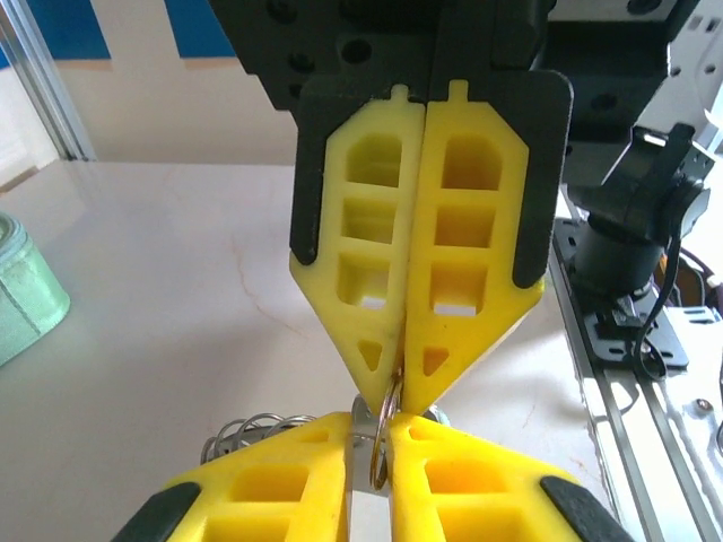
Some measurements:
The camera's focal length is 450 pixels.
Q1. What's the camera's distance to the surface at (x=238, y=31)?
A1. 100 millimeters

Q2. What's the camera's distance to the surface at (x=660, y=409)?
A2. 307 millimeters

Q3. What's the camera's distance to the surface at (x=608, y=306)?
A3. 375 millimeters

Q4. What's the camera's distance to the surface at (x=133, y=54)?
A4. 655 millimeters

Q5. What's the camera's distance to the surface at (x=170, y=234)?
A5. 509 millimeters

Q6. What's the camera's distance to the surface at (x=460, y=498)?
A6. 61 millimeters

